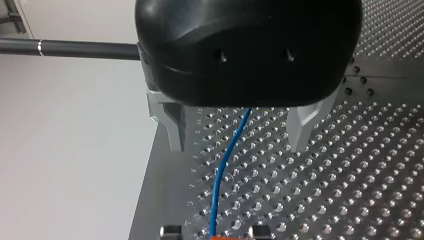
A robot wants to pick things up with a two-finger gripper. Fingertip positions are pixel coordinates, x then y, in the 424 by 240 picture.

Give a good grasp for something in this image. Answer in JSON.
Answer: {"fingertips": [[216, 155], [239, 161]]}

